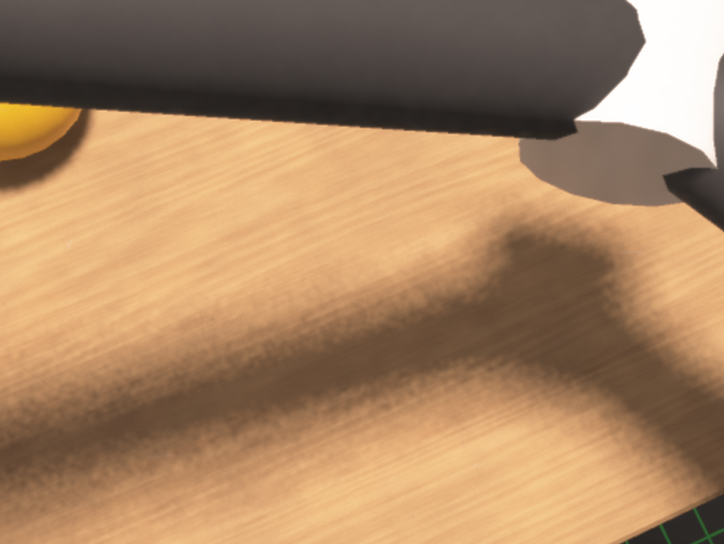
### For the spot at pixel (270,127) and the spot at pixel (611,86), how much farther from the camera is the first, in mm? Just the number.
230

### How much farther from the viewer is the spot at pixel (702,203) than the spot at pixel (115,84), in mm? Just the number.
108

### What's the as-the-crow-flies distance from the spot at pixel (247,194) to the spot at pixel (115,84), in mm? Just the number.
304

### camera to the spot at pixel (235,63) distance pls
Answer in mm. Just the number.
333

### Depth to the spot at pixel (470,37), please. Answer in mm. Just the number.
371

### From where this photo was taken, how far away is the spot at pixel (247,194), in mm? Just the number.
626

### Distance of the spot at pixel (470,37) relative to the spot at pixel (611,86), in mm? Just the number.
58

